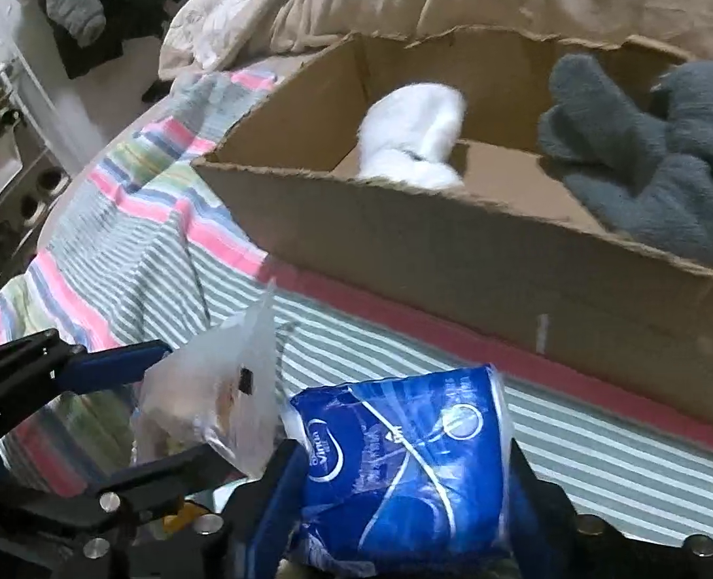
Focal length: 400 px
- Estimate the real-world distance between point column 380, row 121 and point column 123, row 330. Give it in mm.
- About 165mm
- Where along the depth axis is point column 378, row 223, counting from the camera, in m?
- About 0.114m
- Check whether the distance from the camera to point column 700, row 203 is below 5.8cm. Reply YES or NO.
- NO
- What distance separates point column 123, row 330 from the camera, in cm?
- About 18.8cm
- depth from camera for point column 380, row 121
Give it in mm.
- About 177mm
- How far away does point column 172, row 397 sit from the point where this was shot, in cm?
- About 12.1cm
